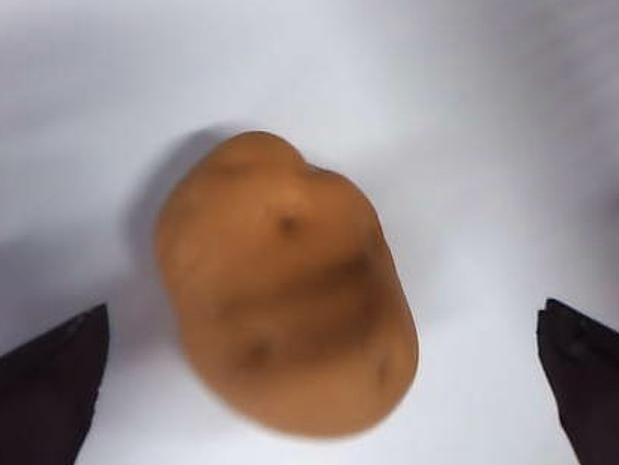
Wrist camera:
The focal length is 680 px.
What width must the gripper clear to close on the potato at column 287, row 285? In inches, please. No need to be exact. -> Around 3 inches across.
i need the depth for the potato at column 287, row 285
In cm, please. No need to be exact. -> The depth is 19 centimeters.
